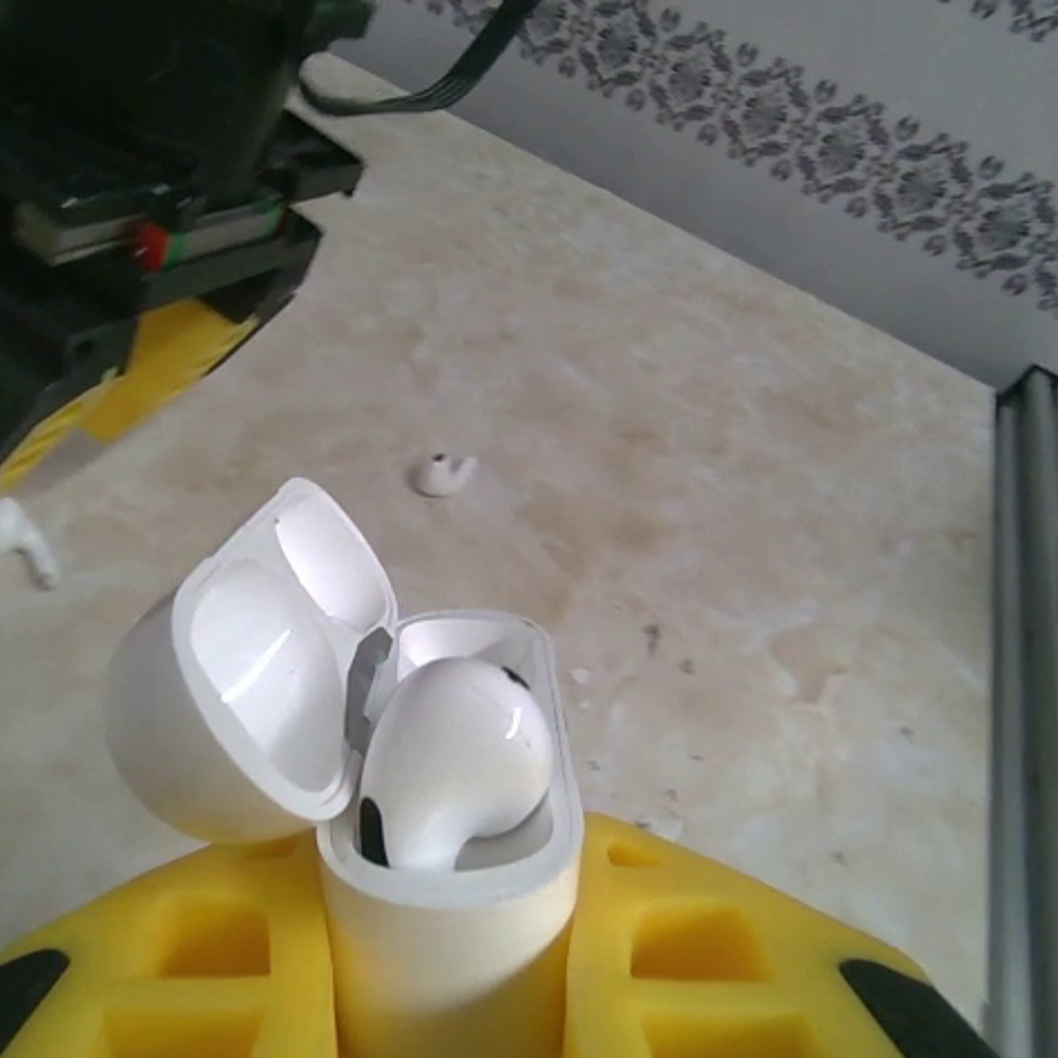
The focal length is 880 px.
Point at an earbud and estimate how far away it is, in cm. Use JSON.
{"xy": [456, 768], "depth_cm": 6.7}
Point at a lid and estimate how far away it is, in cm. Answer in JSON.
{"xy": [239, 690], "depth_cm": 6.7}
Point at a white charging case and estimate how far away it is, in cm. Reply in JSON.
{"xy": [233, 735], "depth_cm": 6.1}
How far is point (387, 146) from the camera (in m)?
0.565
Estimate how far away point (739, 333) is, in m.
0.516
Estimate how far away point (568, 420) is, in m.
0.398
